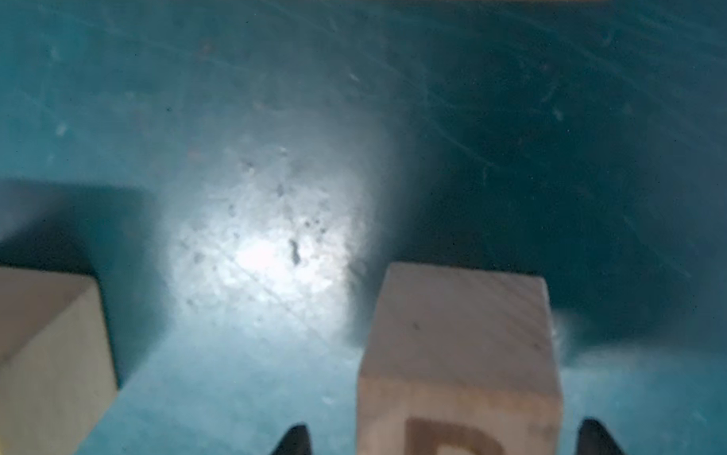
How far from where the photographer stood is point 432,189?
9.8 cm

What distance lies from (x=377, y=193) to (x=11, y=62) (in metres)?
0.07

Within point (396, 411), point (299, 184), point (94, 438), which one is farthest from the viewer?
point (94, 438)

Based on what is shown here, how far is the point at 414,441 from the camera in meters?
0.08

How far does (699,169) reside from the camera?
86 mm

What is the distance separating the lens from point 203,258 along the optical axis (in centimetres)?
11.4

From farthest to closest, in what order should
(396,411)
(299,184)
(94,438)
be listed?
(94,438), (299,184), (396,411)

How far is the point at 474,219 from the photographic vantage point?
0.323ft

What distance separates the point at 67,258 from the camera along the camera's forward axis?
12.1cm

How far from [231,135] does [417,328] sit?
47mm

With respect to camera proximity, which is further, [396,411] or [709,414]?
[709,414]

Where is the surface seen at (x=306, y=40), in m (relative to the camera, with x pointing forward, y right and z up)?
(0.091, -0.009, 0.030)

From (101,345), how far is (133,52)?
6.0 cm

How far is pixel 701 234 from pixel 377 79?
2.52 inches

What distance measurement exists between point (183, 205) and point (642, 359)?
95 mm

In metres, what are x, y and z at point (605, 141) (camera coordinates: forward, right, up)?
(0.088, 0.042, 0.014)

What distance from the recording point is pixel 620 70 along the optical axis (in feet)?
0.27

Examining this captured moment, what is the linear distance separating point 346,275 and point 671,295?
0.06 m

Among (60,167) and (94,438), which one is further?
(94,438)

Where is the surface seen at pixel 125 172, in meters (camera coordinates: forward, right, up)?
(0.109, -0.045, 0.011)

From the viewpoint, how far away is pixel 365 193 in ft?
0.33

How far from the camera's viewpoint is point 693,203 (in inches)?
3.51

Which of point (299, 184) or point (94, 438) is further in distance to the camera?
point (94, 438)
